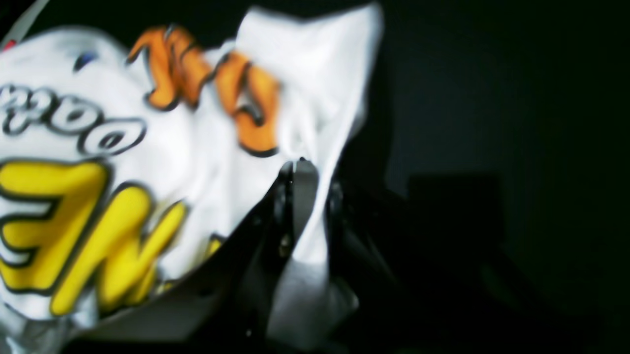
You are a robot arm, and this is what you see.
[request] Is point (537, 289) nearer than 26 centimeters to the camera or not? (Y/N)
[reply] Y
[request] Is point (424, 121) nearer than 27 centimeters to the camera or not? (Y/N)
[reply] Y
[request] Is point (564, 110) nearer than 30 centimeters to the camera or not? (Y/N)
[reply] Y
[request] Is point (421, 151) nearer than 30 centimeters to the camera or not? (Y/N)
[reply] Y
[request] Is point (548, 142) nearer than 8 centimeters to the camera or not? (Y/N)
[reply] N
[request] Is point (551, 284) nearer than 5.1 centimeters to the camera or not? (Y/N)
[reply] N
